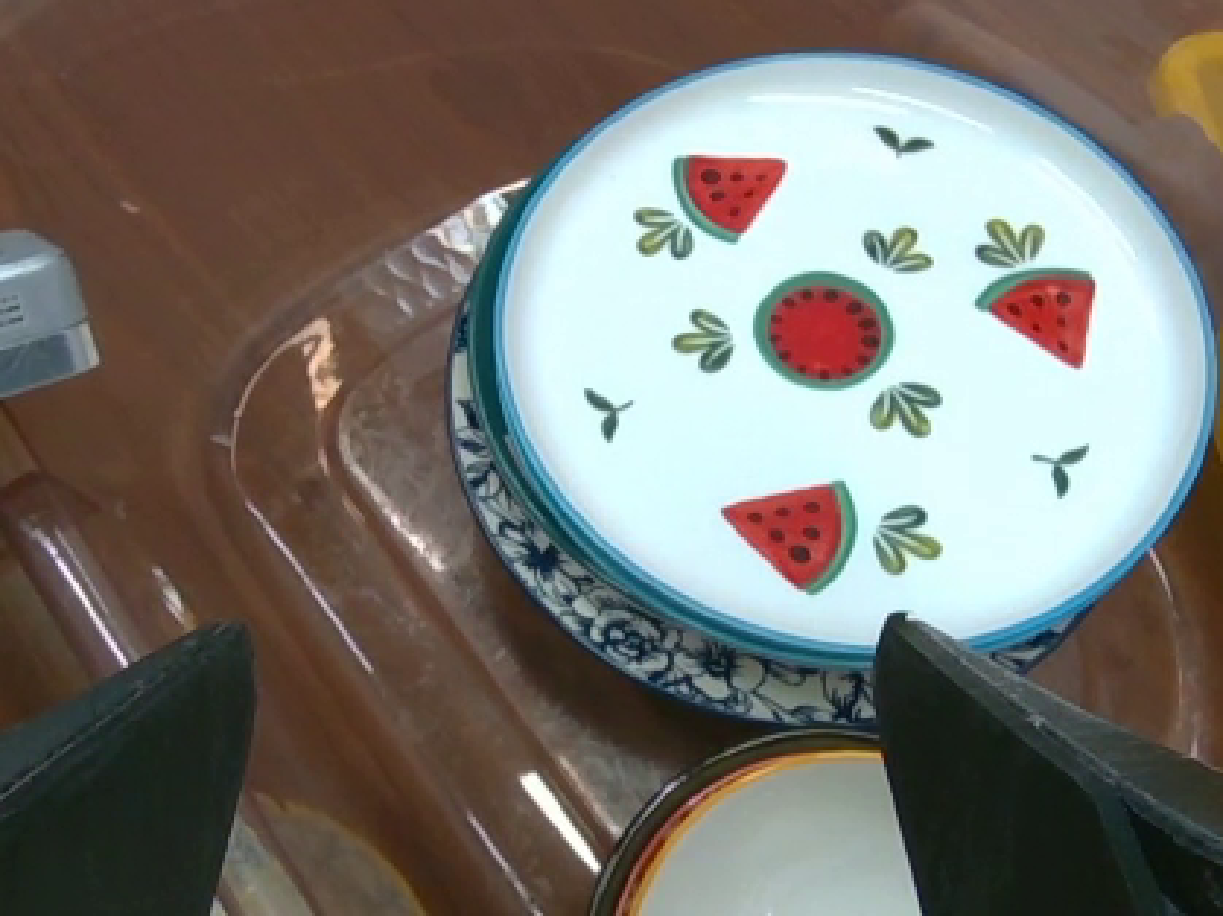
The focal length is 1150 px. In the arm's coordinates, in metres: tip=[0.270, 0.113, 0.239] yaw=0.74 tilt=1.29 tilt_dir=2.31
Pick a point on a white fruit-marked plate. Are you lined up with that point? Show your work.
White fruit-marked plate: pixel (856, 345)
Where the gripper would land if lowered vertically: (561, 856)
Gap right in the picture ≈ 0.088 m
Gap up in the picture ≈ 0.138 m
Picture right, in the arm's axes = (cos(yaw), sin(yaw)) = (cos(0.74), sin(0.74)) = (0.738, 0.674)
Picture up, in the arm's axes = (-sin(yaw), cos(yaw)) = (-0.674, 0.738)
Move = gap right × picture right + gap up × picture up = 0.088 × (0.738, 0.674) + 0.138 × (-0.674, 0.738) = (-0.028, 0.161) m
Target = tip + move = (0.270, 0.113) + (-0.028, 0.161) = (0.242, 0.274) m
Distance to move = √((-0.028)² + 0.161²) = 0.163 m
Lined up (within 0.02 m)? 0.163 ≥ 0.02, so no
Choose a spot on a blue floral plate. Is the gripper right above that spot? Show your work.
Blue floral plate: pixel (701, 672)
Where the gripper would land if lowered vertically: (561, 856)
Gap right in the picture ≈ 0.040 m
Gap up in the picture ≈ 0.044 m
Picture right, in the arm's axes = (cos(yaw), sin(yaw)) = (cos(0.74), sin(0.74)) = (0.738, 0.674)
Picture up, in the arm's axes = (-sin(yaw), cos(yaw)) = (-0.674, 0.738)
Move = gap right × picture right + gap up × picture up = 0.040 × (0.738, 0.674) + 0.044 × (-0.674, 0.738) = (0.000, 0.059) m
Target = tip + move = (0.270, 0.113) + (0.000, 0.059) = (0.270, 0.172) m
Distance to move = √(0.000² + 0.059²) = 0.059 m
Lined up (within 0.02 m)? 0.059 ≥ 0.02, so no
